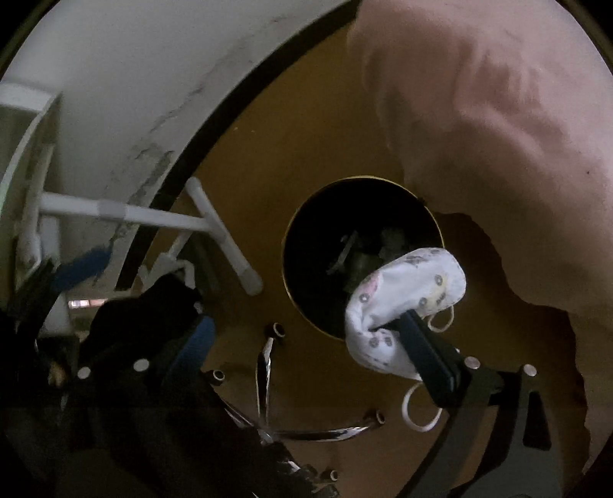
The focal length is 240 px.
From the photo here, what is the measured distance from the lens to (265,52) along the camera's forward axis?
1.911 ft

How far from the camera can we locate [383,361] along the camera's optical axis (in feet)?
0.33

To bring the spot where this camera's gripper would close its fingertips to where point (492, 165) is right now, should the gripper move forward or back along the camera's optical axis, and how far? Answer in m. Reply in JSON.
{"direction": "forward", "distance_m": 0.022}

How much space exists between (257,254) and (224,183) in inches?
11.19

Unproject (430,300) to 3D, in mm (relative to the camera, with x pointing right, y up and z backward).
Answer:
(66, -27, -114)

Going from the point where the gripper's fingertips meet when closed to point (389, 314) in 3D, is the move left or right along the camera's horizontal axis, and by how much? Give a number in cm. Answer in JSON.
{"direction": "right", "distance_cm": 3.8}

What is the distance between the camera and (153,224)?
1.578 ft

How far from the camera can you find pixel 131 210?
16.38 inches

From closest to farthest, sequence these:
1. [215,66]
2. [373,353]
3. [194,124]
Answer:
[373,353], [215,66], [194,124]

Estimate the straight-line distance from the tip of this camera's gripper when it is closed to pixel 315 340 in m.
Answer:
0.51

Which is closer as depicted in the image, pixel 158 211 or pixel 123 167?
pixel 158 211

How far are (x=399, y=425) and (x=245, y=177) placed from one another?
886 millimetres

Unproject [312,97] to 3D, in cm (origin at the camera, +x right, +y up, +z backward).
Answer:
(0.9, 48.0, -62.7)

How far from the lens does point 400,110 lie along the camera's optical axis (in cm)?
24.1

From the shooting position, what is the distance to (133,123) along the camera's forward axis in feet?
1.61

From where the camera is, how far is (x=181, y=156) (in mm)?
722

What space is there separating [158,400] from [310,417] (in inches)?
28.13

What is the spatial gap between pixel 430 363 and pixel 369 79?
1.129 feet

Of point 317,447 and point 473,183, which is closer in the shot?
point 473,183

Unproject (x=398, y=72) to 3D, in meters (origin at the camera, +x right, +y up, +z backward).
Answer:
(0.098, 0.196, -0.191)

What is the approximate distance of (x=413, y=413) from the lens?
482mm

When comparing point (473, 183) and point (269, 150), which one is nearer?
point (473, 183)

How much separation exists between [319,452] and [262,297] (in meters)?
0.58

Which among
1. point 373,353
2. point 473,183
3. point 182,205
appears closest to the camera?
point 373,353

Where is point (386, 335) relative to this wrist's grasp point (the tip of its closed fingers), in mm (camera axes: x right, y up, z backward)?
(35, -4, 26)

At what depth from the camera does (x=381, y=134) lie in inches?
21.23

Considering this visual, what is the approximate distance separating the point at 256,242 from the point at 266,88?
1.864 ft
